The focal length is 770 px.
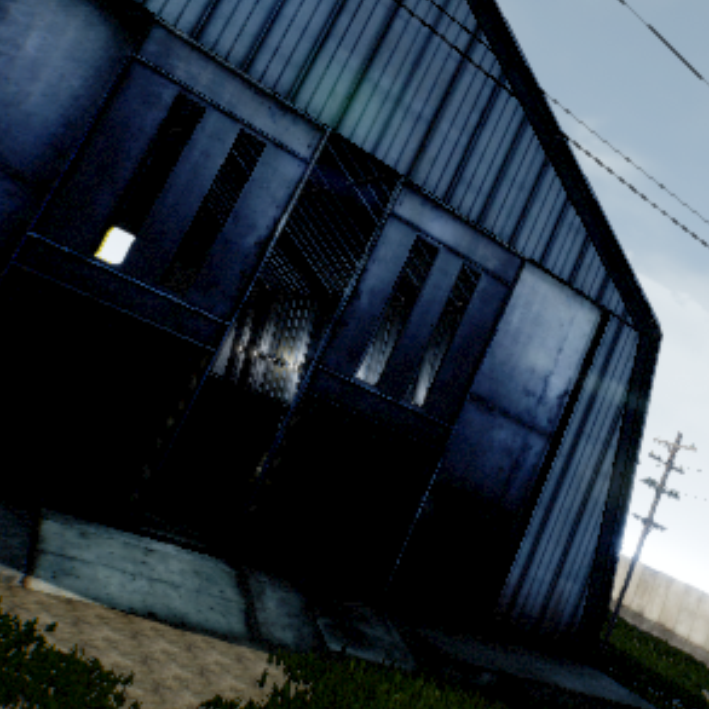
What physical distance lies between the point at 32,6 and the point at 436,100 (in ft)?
31.5

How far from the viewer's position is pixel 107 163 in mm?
17876

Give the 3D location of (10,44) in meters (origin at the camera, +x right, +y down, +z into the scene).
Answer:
(-7.02, -6.61, 17.52)

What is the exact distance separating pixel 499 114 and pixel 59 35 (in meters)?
11.2

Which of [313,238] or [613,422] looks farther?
[313,238]

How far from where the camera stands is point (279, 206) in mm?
19418

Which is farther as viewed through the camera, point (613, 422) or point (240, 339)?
point (240, 339)

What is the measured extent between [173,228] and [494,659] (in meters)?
13.5

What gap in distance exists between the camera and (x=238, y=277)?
1924 centimetres

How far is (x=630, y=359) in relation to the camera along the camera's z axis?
24617 millimetres

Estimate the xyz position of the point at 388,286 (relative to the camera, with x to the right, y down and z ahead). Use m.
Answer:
(1.04, -1.87, 20.75)

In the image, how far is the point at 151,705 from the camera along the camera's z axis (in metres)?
12.3

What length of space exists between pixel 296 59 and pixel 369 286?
595cm

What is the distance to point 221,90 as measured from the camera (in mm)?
18588

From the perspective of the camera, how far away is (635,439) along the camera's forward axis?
24.8 metres

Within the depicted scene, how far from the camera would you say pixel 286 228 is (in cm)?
4927

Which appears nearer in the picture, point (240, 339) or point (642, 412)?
point (642, 412)

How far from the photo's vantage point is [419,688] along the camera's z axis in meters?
16.5

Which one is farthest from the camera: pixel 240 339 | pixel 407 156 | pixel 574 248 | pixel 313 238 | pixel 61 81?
pixel 240 339

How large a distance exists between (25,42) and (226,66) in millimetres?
4047

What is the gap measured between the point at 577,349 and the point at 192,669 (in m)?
14.6

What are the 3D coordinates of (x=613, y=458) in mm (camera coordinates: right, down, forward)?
(8643, 3405, 24741)

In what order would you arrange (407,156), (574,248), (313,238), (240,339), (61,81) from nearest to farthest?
(61,81) < (407,156) < (574,248) < (313,238) < (240,339)
